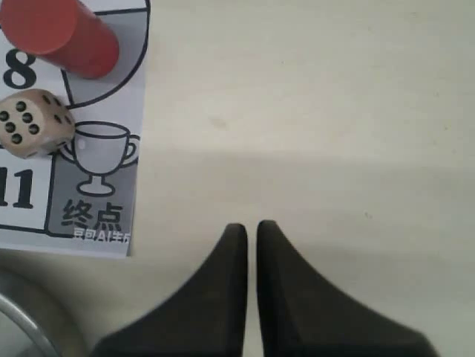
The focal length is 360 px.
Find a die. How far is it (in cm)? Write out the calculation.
Location: (37, 124)
Edges: (28, 90), (41, 153)
Span in pixels = sqrt((41 - 28)**2 + (153 - 90)**2) = 64 px
Physical span ~ 3.2 cm
Distance from the camera = focal length * physical span / span in pixels = 360 * 3.2 / 64 = 18.0 cm
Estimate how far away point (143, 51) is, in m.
0.213
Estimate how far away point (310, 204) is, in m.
0.215
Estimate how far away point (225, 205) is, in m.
0.215
